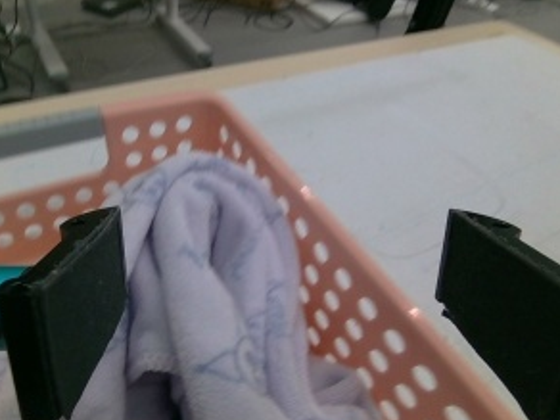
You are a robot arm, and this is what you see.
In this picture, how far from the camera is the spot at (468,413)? 148mm
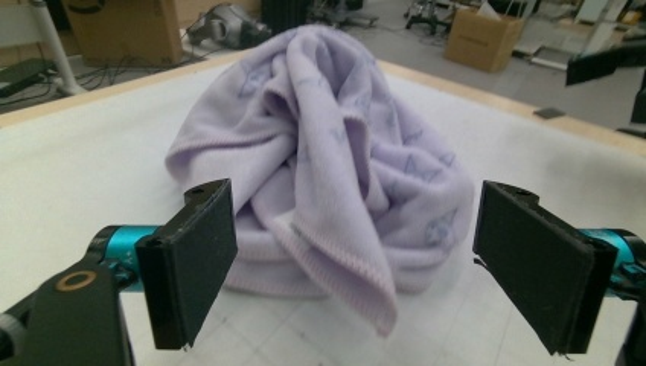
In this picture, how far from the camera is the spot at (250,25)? 2241mm
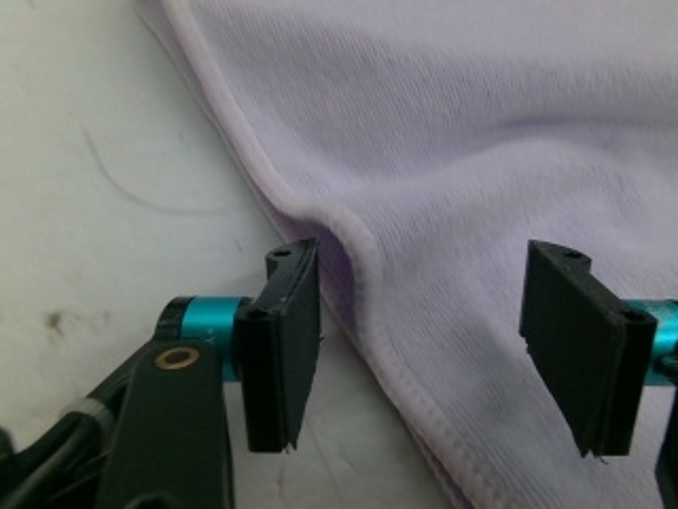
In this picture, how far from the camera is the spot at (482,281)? 104mm
